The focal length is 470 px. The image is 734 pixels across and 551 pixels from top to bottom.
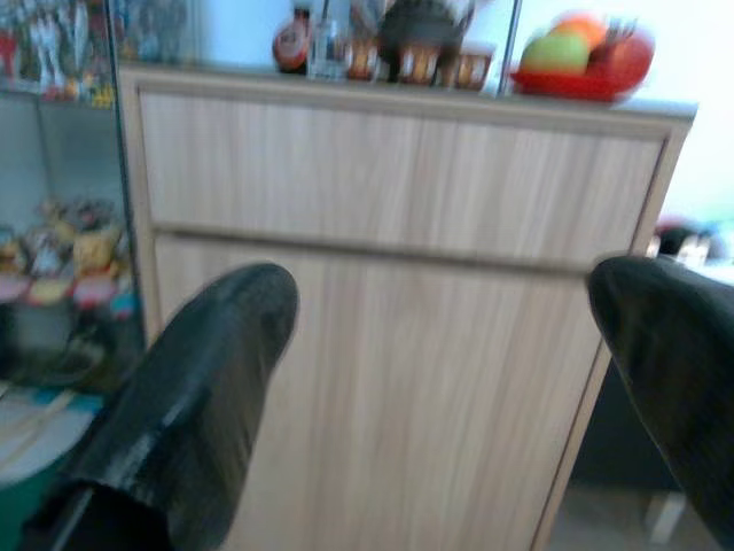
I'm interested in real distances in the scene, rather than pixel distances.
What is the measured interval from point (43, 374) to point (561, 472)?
997 mm

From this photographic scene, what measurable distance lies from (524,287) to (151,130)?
18.28 inches

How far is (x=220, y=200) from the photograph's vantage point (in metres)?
0.54

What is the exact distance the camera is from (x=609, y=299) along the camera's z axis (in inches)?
3.78

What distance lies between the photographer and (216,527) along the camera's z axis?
0.07 m

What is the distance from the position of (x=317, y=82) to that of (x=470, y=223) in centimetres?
22.9

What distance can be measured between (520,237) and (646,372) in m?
0.48

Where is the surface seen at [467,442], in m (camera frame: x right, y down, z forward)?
(0.139, 0.239, 0.646)

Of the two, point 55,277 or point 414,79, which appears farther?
point 55,277

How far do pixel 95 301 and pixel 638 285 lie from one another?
0.95m

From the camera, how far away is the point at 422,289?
22.31 inches

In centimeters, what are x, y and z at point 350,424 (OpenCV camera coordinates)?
(-2.3, 21.3, 64.4)

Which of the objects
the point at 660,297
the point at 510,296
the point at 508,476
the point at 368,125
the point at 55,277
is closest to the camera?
the point at 660,297

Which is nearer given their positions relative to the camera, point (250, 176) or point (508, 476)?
point (250, 176)

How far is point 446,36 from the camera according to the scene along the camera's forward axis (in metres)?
0.55

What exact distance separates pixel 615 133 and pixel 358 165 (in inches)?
11.00

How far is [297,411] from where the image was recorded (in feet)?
2.10

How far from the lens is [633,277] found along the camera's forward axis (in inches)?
3.49

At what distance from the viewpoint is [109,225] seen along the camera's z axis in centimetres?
104.5

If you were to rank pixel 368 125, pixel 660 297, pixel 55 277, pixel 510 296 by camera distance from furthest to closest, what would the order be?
pixel 55 277
pixel 510 296
pixel 368 125
pixel 660 297

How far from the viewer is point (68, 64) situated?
0.79m

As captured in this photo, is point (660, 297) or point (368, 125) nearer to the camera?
point (660, 297)

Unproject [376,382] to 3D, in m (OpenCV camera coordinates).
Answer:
(0.013, 0.149, 0.618)
